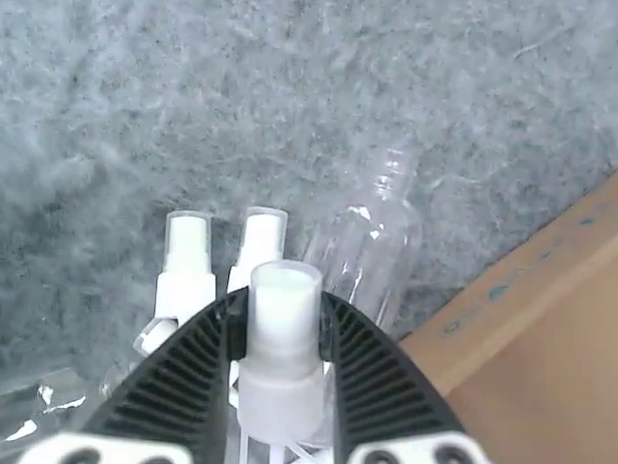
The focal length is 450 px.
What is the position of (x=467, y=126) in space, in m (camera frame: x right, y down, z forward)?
(0.073, -0.049, 0.209)

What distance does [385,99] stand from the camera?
20.6 centimetres

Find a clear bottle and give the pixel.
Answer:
[374, 241]

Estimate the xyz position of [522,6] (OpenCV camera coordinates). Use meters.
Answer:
(0.103, -0.109, 0.217)

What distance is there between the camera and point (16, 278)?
0.190m

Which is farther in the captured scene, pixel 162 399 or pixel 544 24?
pixel 544 24

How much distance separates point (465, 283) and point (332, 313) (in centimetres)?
10.4

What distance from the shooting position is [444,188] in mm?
207

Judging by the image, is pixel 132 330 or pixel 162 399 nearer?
pixel 162 399

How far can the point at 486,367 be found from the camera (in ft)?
0.700

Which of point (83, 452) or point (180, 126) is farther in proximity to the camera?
point (180, 126)

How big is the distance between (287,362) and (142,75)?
0.143m

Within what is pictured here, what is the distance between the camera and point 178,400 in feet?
0.295

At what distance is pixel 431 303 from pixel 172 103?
0.145 metres

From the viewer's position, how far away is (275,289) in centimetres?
12.3

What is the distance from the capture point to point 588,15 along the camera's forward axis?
8.65 inches

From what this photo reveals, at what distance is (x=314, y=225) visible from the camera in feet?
0.662

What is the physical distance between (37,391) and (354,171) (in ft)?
0.535
